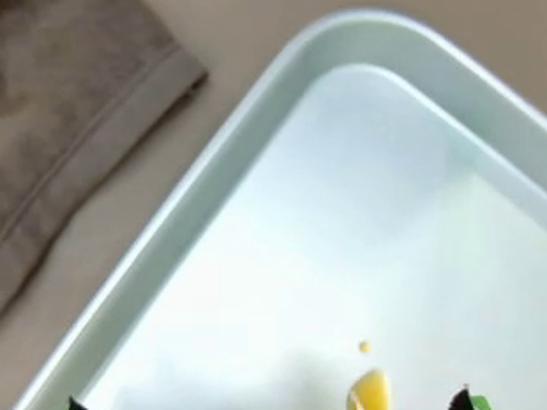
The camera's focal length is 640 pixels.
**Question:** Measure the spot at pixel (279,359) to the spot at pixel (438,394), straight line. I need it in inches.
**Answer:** approx 2.7 inches

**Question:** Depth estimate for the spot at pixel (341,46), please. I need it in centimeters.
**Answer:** About 27.8 centimeters from the camera.

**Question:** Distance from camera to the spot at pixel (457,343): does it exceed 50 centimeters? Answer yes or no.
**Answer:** no

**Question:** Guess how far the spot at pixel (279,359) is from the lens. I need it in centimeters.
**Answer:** 25.6 centimeters, roughly.

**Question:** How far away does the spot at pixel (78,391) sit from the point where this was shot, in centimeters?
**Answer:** 24.9 centimeters, roughly.

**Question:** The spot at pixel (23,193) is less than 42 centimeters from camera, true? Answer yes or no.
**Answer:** yes

